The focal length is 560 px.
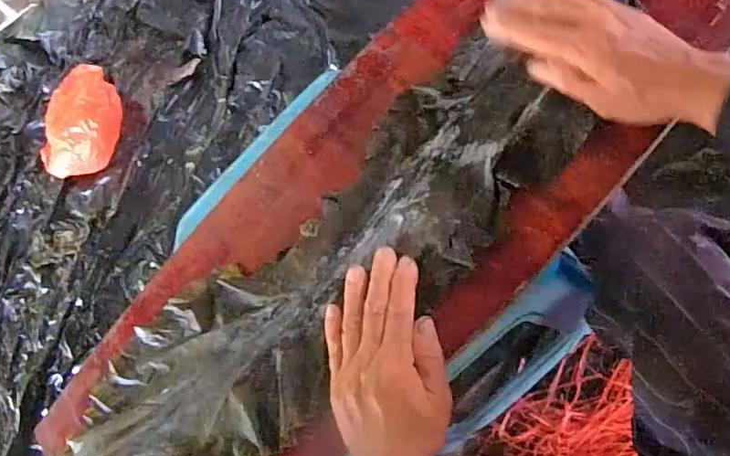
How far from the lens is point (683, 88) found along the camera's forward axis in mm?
310

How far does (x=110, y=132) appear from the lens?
47.63 inches

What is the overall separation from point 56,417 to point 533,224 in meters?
0.55

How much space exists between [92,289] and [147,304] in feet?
2.49

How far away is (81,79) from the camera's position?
3.962 ft

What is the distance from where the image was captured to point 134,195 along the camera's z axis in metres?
1.17

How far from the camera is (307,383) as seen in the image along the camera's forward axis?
1.421 feet

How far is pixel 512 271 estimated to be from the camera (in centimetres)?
39.5

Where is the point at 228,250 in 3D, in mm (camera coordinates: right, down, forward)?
(-124, 22, 501)

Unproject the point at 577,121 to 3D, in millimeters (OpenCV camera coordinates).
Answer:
(157, -77, 391)

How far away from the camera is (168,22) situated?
1.27 metres

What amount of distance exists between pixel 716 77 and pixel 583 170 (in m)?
0.12

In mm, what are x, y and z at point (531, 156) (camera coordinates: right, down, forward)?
(123, -52, 400)

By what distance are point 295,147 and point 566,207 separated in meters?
0.24

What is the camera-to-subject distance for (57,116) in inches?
46.69

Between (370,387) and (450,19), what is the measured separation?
1.009ft

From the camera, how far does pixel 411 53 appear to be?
1.544 feet
